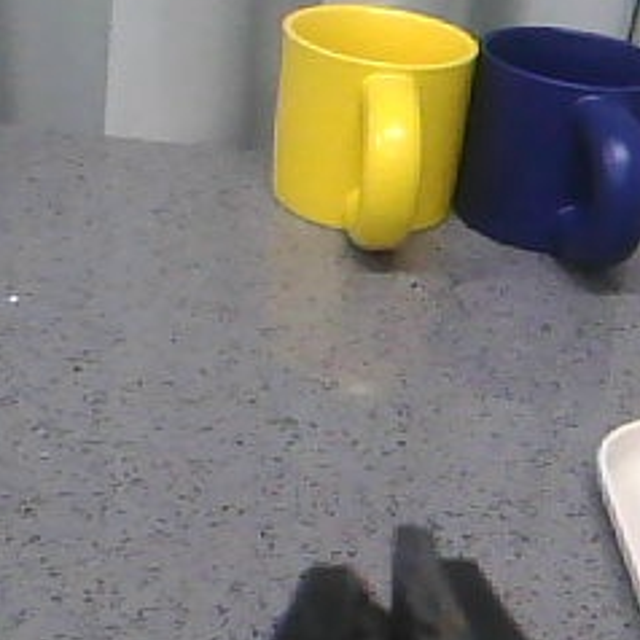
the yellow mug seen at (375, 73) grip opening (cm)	8
